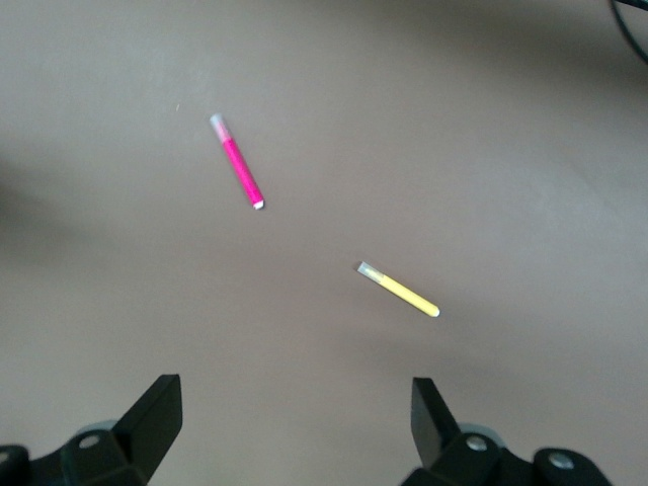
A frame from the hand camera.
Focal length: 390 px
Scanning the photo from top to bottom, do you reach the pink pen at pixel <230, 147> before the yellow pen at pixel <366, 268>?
yes
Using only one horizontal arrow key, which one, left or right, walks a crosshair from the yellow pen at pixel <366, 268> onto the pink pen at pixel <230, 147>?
left
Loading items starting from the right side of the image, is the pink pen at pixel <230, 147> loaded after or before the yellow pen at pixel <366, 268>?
after
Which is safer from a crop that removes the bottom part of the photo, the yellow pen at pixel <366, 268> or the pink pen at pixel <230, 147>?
the pink pen
